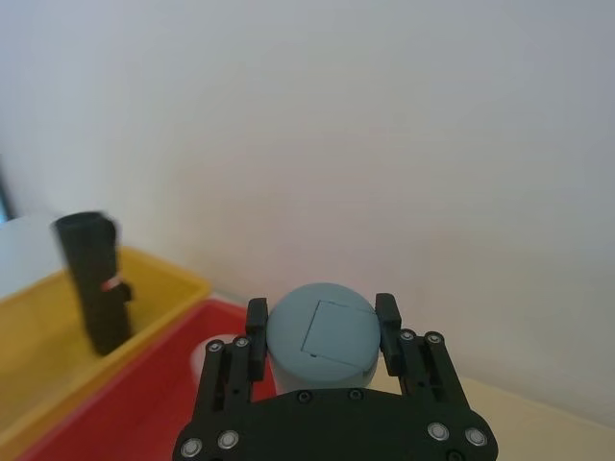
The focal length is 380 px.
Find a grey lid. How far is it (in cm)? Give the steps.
Position in the image: (320, 335)
Edges: (266, 339), (379, 332)
Size in the image = √((379 - 266)² + (339 - 332)²) = 113 px
Real size ≈ 4.7 cm
Distance from the camera = focal length × real size / size in the image = 380 × 4.7 / 113 = 15.8 cm
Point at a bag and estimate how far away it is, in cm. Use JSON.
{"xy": [92, 282], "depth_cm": 38.2}
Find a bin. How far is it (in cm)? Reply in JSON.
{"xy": [58, 355], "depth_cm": 42.4}
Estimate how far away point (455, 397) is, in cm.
12.5
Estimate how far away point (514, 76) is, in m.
0.260
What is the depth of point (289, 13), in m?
0.322
